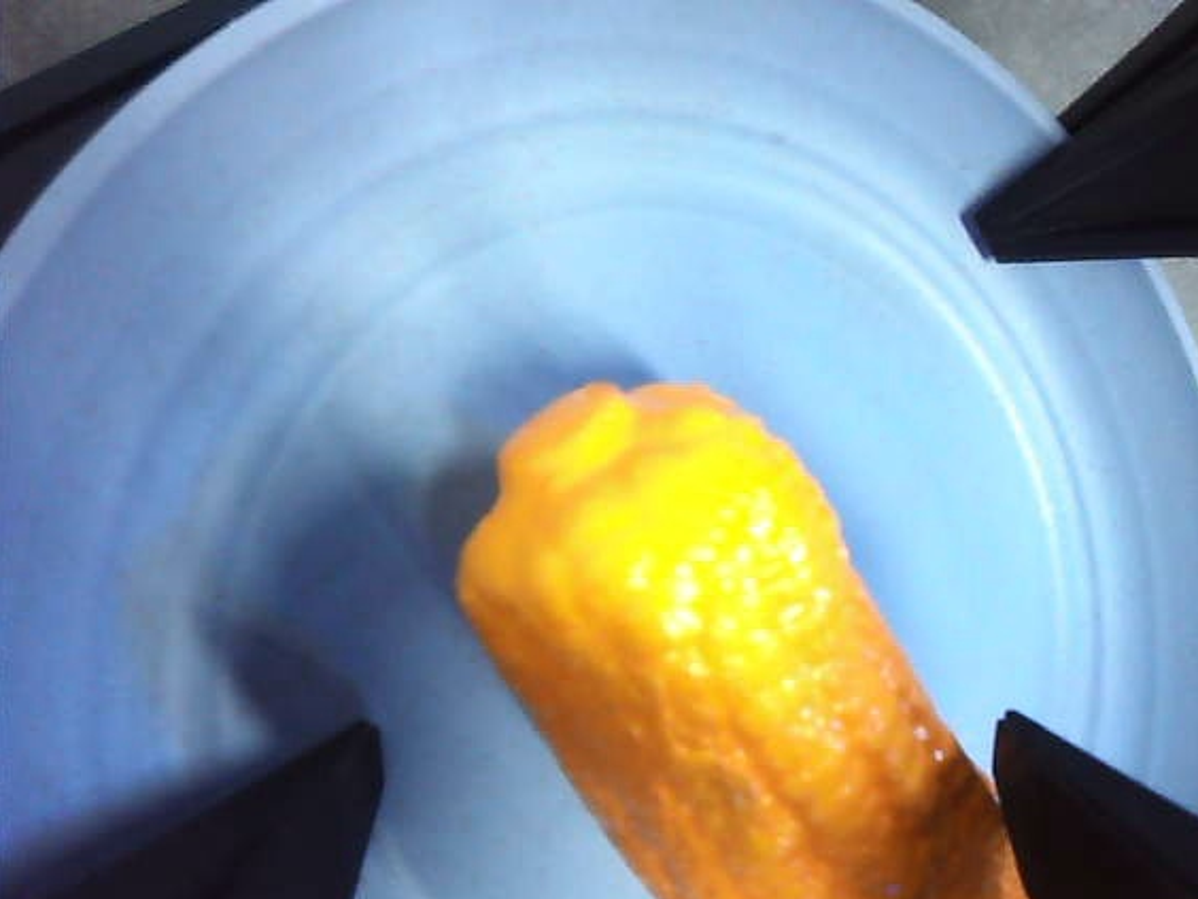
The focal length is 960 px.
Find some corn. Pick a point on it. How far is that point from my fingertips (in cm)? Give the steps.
Where the fingertips would meet: at (699, 743), depth ≈ 12.3 cm
Corn: at (719, 681), depth ≈ 10.8 cm
Ahead = object depth − fingertip depth = 10.8 − 12.3 = -1.5 cm
Right of the fingertips ≈ 0.2 cm
Down from the fingertips ≈ -1.1 cm
Distance = √(ahead² + right² + down²) = √((-1.5)² + 0.2² + (-1.1)²) = 1.9 cm
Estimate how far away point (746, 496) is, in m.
0.11
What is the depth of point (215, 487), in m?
0.14
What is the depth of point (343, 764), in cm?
11.1
